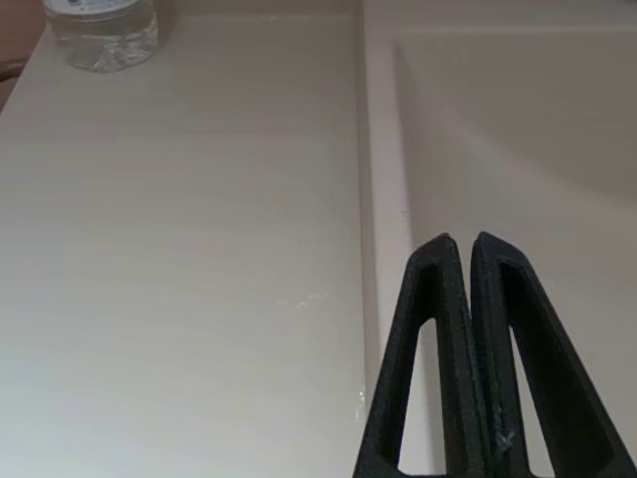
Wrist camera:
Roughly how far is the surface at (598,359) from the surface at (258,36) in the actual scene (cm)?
31.6cm
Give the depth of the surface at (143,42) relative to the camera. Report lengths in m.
0.493m
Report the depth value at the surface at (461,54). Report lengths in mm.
414mm
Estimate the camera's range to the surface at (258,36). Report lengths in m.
0.516m
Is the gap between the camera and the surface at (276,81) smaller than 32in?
Yes
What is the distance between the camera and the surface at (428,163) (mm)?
408mm
